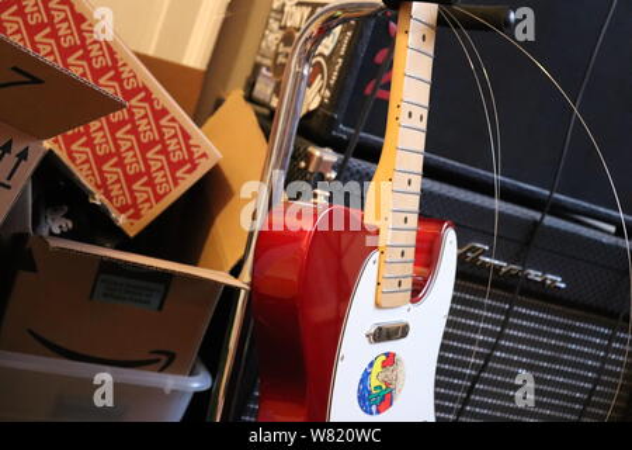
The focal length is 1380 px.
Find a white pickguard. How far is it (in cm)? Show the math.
Pixel: (403, 348)
Edges: (358, 421), (450, 229)
Span in the image = sqrt((450 - 358)^2 + (421 - 229)^2) = 213 px
Actual span: about 18.5 cm
Distance = focal length * actual span / span in the image = 1380 * 18.5 / 213 = 119.9 cm
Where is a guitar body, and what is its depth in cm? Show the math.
Pixel: (344, 317)
Edges: (311, 204), (375, 418)
Span in the image = sqrt((375 - 311)^2 + (418 - 204)^2) = 223 px
Actual span: about 18.3 cm
Distance = focal length * actual span / span in the image = 1380 * 18.3 / 223 = 113.2 cm
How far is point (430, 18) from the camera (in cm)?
114.3
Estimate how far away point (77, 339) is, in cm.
121.0
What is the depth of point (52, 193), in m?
1.29
